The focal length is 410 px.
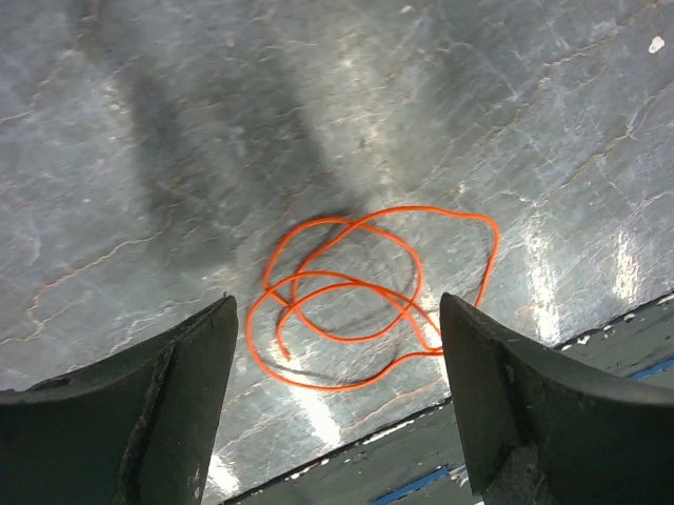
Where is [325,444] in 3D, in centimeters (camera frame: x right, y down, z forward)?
(-1.0, 10.7, 23.1)

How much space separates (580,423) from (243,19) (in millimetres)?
137

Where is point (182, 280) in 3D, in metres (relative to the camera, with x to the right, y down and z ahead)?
(-0.064, 0.011, 0.163)

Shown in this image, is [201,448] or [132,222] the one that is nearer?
[201,448]

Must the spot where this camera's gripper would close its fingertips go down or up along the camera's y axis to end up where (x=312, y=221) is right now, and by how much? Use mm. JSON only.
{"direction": "up", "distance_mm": 32}

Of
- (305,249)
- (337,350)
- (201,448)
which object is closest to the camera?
(201,448)

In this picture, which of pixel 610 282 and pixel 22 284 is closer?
pixel 22 284

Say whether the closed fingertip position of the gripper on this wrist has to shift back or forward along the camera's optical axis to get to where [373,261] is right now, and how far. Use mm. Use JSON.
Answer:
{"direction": "forward", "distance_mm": 33}

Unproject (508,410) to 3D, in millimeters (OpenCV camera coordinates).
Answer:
(36, 34, 89)

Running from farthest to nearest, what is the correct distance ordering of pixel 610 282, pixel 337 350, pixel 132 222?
pixel 610 282
pixel 337 350
pixel 132 222

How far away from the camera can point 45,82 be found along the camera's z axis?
12.3 centimetres

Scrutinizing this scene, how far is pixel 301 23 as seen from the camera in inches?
5.23

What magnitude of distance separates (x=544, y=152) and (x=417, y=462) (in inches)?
7.77

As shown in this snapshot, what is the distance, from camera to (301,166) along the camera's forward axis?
15.4 centimetres

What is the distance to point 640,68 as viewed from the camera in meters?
0.172

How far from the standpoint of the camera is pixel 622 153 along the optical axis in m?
0.190

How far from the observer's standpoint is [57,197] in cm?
13.8

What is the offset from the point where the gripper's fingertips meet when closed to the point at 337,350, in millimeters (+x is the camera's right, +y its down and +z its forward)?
(-1, 28, 52)

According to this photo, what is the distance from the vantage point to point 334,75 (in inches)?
5.62

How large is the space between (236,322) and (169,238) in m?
0.041

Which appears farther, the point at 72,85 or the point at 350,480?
the point at 350,480

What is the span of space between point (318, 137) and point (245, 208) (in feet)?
0.125

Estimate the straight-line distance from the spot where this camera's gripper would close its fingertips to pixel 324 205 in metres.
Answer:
0.042

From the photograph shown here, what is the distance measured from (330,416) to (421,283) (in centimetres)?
8.9

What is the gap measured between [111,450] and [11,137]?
0.365ft

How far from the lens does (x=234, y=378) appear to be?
19.3 cm

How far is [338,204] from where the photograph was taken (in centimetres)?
16.5
